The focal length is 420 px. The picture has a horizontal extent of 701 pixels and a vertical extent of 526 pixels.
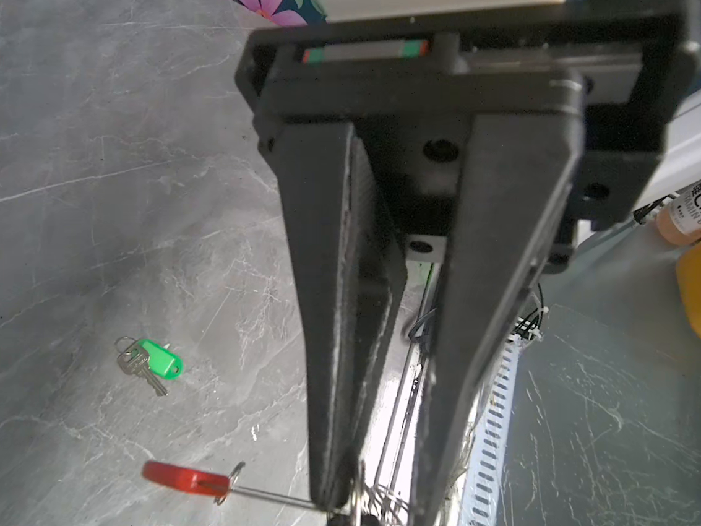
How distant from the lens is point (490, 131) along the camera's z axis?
3.28 inches

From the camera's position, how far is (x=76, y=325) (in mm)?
379

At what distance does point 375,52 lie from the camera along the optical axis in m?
0.100

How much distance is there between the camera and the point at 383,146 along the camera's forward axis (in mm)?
100

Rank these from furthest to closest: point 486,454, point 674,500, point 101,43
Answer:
1. point 101,43
2. point 674,500
3. point 486,454

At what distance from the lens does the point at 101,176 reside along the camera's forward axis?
44.8 cm

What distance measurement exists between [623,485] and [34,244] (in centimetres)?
66.0

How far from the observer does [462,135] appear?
0.091 meters

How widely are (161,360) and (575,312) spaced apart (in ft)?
1.610

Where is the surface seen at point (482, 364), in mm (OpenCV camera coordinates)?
(27, 20, 84)

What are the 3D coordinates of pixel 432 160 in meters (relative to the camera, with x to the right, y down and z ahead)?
(0.019, -0.022, 0.100)

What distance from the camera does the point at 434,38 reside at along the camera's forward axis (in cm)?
9.6

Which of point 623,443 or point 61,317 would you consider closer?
point 61,317

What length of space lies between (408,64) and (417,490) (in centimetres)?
8.4

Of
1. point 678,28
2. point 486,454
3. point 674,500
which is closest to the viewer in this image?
point 678,28

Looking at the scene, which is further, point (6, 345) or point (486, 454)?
point (486, 454)

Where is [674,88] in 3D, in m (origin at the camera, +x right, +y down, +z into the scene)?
(0.065, -0.032, 0.085)

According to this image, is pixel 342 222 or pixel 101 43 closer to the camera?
pixel 342 222

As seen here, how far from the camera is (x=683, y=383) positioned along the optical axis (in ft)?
1.725

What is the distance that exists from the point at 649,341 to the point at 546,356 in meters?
0.170

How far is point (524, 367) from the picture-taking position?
18.79 inches

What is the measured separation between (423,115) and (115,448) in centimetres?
37.8

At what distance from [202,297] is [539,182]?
39.1cm
